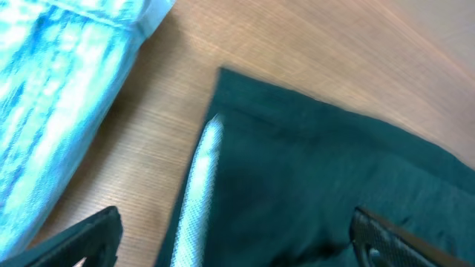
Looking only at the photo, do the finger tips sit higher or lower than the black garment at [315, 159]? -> lower
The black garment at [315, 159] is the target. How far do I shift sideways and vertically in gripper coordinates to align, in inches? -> right: 2.7 and down: 1.6
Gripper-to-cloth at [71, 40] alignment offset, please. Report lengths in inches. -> left: 3.0 and up: 2.5
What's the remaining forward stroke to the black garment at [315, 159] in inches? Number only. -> 4.4
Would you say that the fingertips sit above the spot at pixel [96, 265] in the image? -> yes
